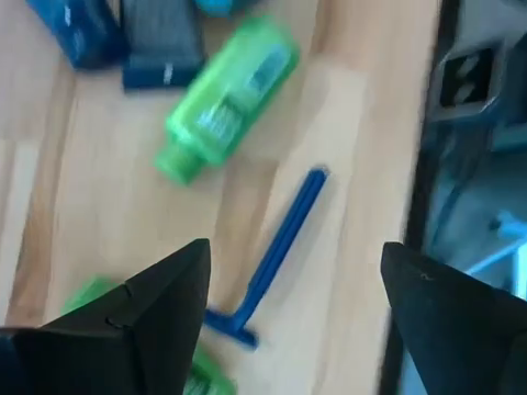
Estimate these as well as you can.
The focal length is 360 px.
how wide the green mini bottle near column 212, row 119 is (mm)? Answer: About 37 millimetres
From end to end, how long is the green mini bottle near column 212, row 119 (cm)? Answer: About 9.8 centimetres
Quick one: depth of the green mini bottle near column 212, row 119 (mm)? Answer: About 179 millimetres
